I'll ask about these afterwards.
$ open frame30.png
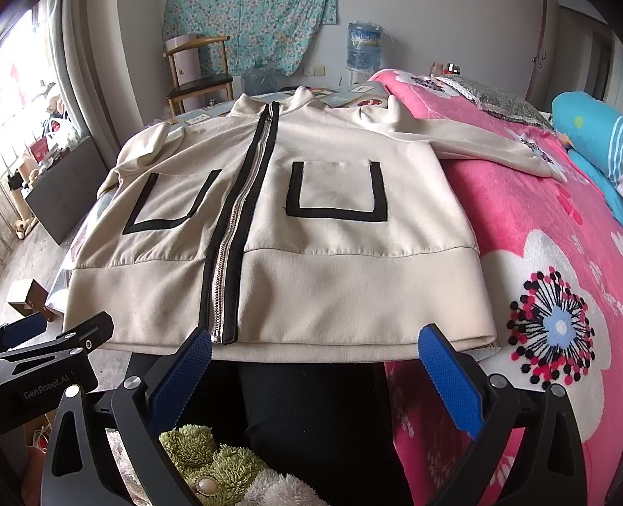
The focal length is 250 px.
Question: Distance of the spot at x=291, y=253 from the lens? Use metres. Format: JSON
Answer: {"estimate_m": 0.233}

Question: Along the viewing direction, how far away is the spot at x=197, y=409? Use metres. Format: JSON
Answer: {"estimate_m": 0.213}

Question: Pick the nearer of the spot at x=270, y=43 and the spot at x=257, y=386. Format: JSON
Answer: {"estimate": "spot at x=257, y=386"}

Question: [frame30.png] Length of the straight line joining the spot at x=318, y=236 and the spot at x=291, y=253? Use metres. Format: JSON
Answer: {"estimate_m": 0.035}

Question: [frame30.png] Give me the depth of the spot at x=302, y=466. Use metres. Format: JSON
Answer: {"estimate_m": 0.153}

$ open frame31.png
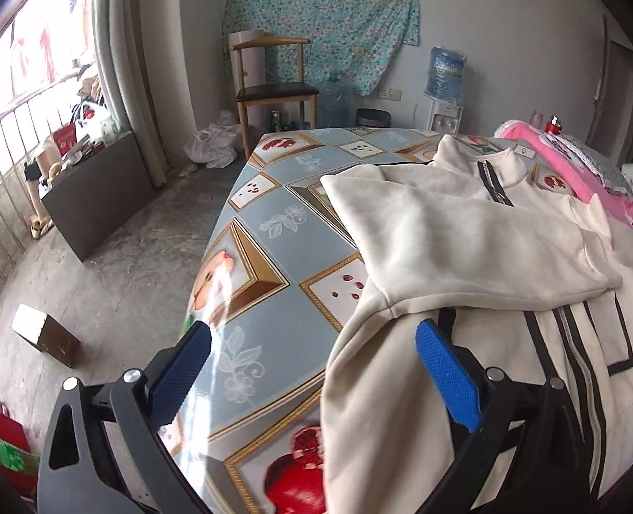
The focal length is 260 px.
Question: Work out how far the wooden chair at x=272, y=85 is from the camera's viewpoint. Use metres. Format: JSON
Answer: {"estimate_m": 1.167}

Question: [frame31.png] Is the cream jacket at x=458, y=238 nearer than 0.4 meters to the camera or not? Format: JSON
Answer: {"estimate": true}

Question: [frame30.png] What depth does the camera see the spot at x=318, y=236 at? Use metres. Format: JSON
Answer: {"estimate_m": 0.250}

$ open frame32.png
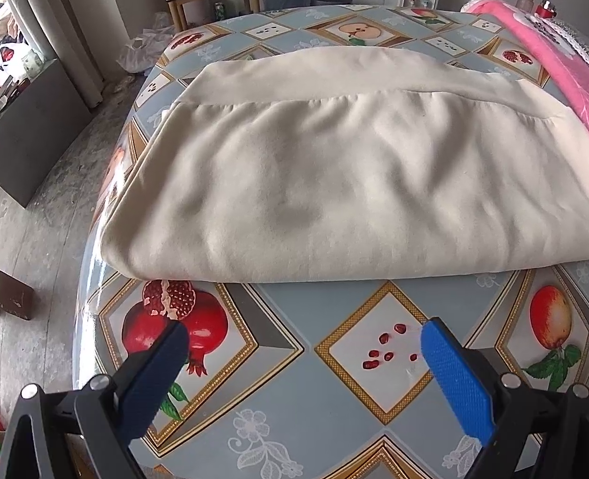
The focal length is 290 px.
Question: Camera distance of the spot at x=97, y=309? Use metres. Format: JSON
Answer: {"estimate_m": 0.186}

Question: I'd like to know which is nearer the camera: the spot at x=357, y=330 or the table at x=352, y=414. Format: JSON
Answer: {"estimate": "table at x=352, y=414"}

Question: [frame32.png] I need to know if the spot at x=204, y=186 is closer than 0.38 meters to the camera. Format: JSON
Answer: {"estimate": true}

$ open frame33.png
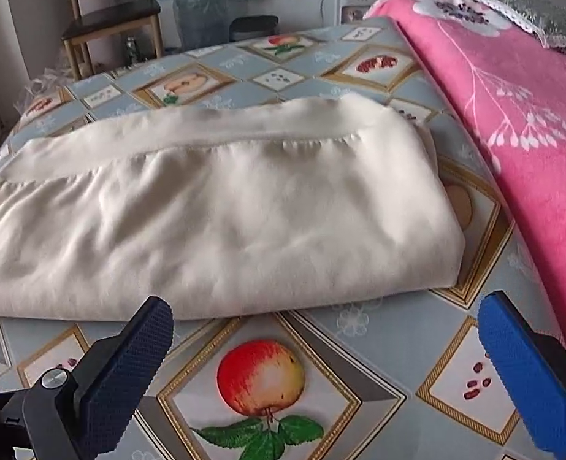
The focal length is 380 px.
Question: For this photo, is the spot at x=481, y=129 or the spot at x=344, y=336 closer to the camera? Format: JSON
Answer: {"estimate": "spot at x=344, y=336"}

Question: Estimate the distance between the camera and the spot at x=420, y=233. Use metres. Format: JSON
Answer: {"estimate_m": 0.247}

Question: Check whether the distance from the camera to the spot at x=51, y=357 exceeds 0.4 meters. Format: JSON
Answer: {"estimate": false}

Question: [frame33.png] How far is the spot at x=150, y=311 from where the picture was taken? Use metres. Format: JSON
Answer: {"estimate_m": 0.105}

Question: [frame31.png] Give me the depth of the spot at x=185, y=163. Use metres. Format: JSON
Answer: {"estimate_m": 1.362}

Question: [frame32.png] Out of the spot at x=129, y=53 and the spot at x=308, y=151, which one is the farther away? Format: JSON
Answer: {"estimate": "spot at x=129, y=53"}

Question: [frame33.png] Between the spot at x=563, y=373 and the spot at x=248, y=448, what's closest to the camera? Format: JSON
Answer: {"estimate": "spot at x=563, y=373"}

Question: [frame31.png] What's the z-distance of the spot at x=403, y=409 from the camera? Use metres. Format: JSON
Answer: {"estimate_m": 0.123}

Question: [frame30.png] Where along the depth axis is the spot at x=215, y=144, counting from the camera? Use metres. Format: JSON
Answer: {"estimate_m": 0.380}

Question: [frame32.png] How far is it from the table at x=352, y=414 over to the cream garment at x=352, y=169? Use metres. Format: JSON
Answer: {"estimate_m": 0.162}

